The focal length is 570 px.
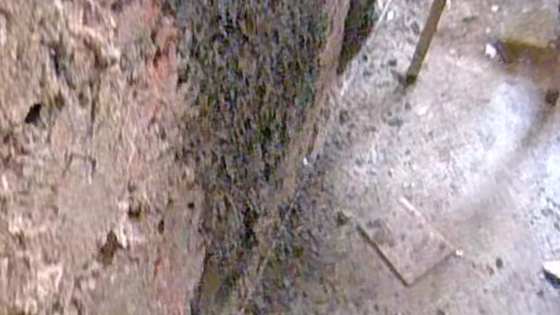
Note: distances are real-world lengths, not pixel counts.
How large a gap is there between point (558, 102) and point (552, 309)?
0.82 metres

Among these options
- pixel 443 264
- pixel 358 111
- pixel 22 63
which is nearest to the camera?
pixel 22 63

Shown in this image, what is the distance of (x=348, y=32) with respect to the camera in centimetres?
176.0

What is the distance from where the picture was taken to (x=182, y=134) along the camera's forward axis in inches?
30.35

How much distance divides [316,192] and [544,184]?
723 mm

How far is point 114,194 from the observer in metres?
0.62

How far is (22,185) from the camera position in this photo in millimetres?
449

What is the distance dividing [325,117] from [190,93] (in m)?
1.13

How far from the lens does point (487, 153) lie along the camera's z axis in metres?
1.89

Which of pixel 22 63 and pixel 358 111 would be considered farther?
pixel 358 111

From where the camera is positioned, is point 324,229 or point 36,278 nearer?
point 36,278

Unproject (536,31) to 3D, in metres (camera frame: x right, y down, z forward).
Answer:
(1.002, -0.492, 2.238)

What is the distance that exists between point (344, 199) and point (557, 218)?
2.104 ft

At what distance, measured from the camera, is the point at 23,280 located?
1.621 feet

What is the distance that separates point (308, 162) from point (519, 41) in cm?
103.7

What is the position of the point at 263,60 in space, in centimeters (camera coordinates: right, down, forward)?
(-2.9, -17.0, 100.1)

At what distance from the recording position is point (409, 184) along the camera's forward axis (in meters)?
1.79

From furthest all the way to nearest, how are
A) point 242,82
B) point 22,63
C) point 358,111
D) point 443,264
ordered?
1. point 358,111
2. point 443,264
3. point 242,82
4. point 22,63

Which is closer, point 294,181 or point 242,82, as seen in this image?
point 242,82

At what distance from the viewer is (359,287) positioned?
1.54 m

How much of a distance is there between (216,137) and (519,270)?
1.08m

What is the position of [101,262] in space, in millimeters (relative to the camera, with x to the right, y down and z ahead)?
(-204, 120, 656)

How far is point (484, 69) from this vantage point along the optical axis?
213.9 centimetres
